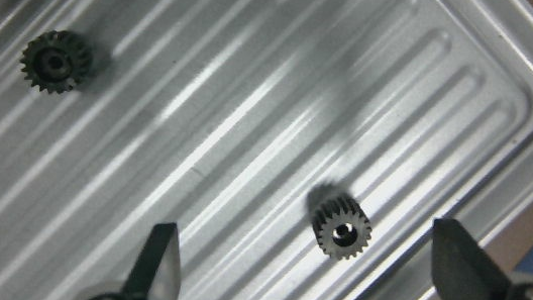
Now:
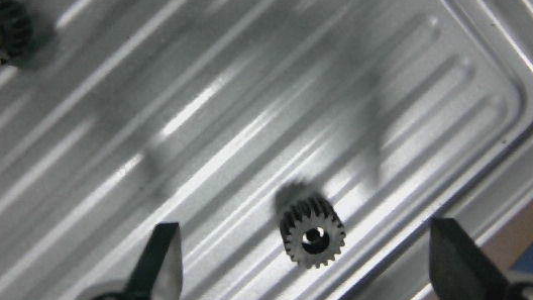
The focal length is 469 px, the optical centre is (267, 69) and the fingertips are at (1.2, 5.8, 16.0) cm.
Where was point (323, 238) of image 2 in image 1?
[352, 233]
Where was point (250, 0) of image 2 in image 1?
[280, 24]
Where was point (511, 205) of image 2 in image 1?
[523, 198]
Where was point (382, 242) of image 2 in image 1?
[405, 236]
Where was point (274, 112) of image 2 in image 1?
[303, 122]
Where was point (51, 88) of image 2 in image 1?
[110, 108]
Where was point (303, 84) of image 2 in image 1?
[329, 96]
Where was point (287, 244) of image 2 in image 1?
[320, 239]
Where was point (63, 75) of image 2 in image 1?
[119, 96]
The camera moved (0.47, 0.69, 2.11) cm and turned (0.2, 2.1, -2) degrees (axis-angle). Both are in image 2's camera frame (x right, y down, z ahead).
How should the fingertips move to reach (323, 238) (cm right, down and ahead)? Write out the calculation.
In image 1: (352, 233)
Lens distortion: small
Corrected for the turn = (352, 233) rotated by (-0.2, -2.1, 2) degrees = (329, 236)
Parallax in x = 329 - 323 = 6 px, too small to triangulate
Estimated depth: about 16.7 cm
Right of the camera = (x - centre x) * depth / focal length = (323 - 267) * 16.7 / 469 = 2.0 cm
Down from the camera = (y - centre y) * depth / focal length = (238 - 69) * 16.7 / 469 = 6.0 cm
Offset = (right, down, depth) - fingertips = (2.0, 6.0, 16.7) - (1.2, 5.8, 16.0) = (0.8, 0.2, 0.7) cm
Is that point where the fingertips would close? maybe
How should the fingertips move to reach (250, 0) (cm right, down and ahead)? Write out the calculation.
In image 1: (280, 24)
Lens distortion: small
Corrected for the turn = (280, 24) rotated by (-0.2, -2.1, 2) degrees = (264, 26)
Parallax in y = 26 - 0 = 26 px
Pixels from centre = 26 - 69 = -43 px
Depth = (focal length * move down - pixels from centre * move ahead) / parallax = (469 * 0.69 - (-43) * 2.11) / 26 = (323.61 - (-90.73)) / 26 = 414.34 / 26 = 15.9 cm
Right of the camera = (x - centre x) * depth / focal length = (250 - 267) * 15.9 / 469 = -0.6 cm
Down from the camera = (y - centre y) * depth / focal length = (0 - 69) * 15.9 / 469 = -2.3 cm
Offset = (right, down, depth) - fingertips = (-0.6, -2.3, 15.9) - (1.2, 5.8, 16.0) = (-1.8, -8.1, -0.1) cm
Is that point where the fingertips would close? no
